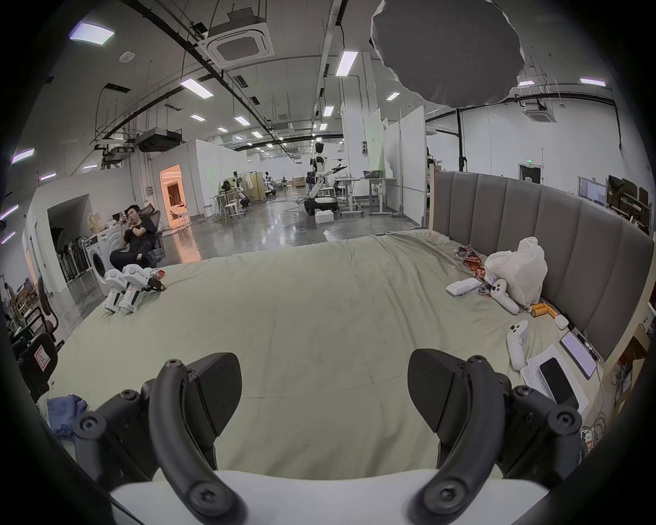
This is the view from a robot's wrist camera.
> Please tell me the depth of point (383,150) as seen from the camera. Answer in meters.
3.18 meters
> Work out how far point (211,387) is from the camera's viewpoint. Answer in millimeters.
66 millimeters
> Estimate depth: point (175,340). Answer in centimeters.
40 centimeters
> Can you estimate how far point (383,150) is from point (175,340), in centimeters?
392 centimeters
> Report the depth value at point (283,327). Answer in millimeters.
458 millimeters
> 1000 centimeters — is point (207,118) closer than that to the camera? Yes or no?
yes
